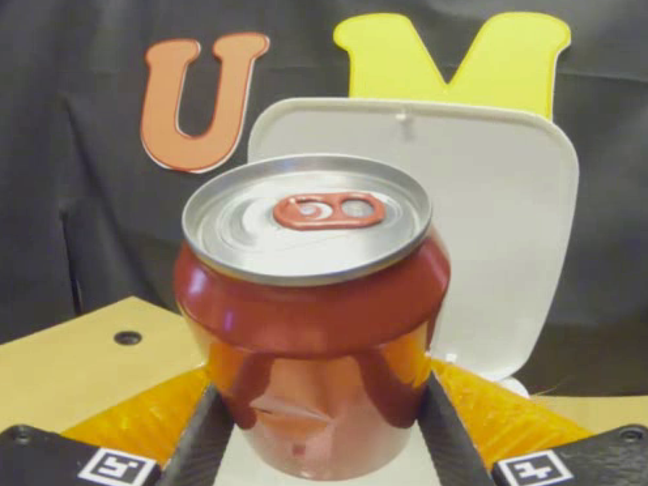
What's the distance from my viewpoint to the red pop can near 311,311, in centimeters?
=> 7.8 cm from the camera.
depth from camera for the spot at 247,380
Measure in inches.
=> I'd estimate 3.6 in.
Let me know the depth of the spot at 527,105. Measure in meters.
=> About 0.477 m from the camera.
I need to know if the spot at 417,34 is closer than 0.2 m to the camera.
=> No
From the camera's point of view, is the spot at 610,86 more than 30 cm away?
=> Yes
